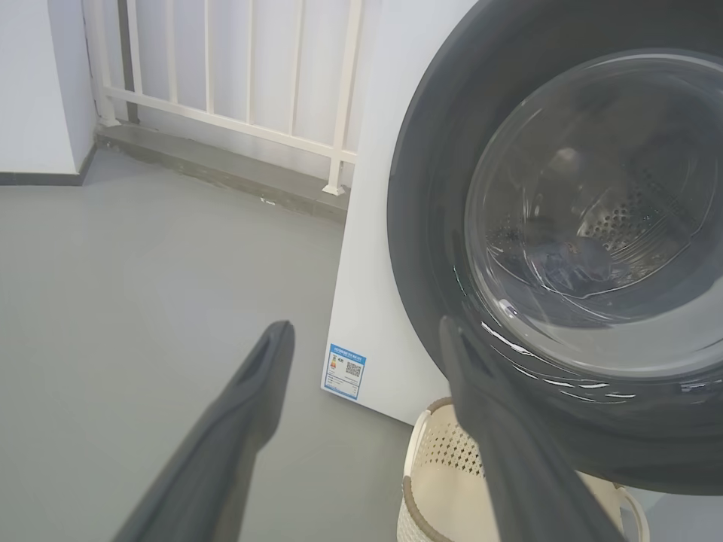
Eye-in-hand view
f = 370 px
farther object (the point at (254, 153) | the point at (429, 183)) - The point at (254, 153).
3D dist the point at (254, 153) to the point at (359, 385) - 1.04 meters.
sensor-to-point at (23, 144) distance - 1.16 meters.
